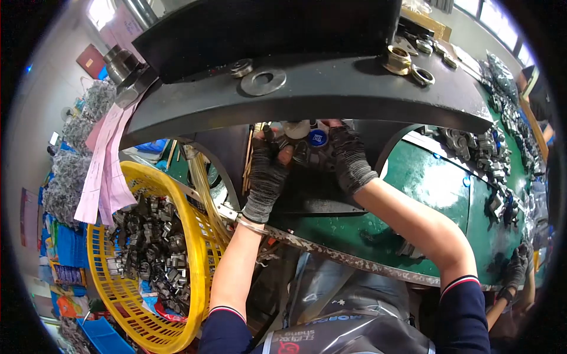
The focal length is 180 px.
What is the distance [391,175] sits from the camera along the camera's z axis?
0.326 metres

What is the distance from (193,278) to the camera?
0.248 m

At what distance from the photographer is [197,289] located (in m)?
0.243

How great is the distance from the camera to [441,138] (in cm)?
32.4

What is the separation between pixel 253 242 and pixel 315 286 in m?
0.254

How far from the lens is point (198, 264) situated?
0.865ft

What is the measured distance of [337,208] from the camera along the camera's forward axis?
31.0 cm

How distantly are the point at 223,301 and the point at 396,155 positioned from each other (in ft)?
1.439

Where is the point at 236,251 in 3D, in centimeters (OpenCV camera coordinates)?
(-7.4, 10.5, 26.5)

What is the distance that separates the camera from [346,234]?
30.7 cm

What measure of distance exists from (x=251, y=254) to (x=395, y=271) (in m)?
0.268

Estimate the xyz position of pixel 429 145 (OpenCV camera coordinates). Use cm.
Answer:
(34.6, -9.2, 32.2)

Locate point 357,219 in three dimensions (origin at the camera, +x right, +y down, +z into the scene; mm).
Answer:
(134, 66, 312)

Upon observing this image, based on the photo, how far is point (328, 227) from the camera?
12.54 inches

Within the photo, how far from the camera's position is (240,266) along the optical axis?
266mm
